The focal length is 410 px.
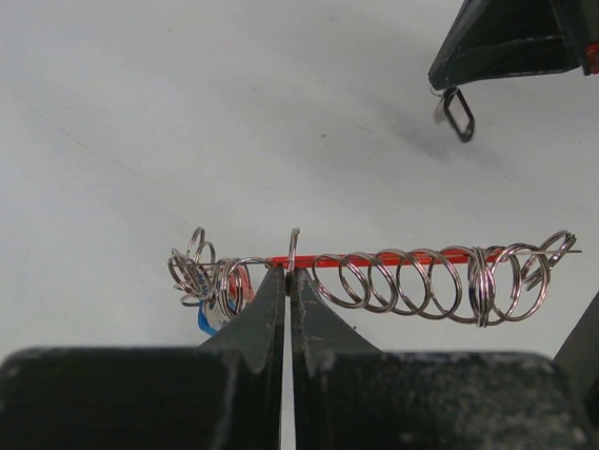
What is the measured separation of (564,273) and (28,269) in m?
0.454

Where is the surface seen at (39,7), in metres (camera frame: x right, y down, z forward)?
(-0.309, -0.258, 0.481)

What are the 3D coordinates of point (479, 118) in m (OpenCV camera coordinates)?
(0.156, -0.092, 0.358)

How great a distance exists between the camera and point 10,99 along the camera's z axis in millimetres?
443

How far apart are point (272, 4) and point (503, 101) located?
252 millimetres

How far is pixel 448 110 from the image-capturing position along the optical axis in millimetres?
364

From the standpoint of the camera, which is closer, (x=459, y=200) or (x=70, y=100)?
(x=459, y=200)

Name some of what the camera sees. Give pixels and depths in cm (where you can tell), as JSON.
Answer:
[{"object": "keyring", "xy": [374, 259]}, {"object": "small dark key", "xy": [458, 115], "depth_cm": 36.2}]

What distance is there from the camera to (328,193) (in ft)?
1.166

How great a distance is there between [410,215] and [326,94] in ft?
0.461

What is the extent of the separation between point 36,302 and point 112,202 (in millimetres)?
110

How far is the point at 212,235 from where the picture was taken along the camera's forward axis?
0.358 m

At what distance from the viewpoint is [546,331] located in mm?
299

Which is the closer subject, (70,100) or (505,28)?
(505,28)

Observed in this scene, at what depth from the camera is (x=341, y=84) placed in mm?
388

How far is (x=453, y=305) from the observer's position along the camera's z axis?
0.305 metres

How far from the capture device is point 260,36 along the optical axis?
1.380 feet

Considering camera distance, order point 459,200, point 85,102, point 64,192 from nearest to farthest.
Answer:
point 459,200 < point 64,192 < point 85,102
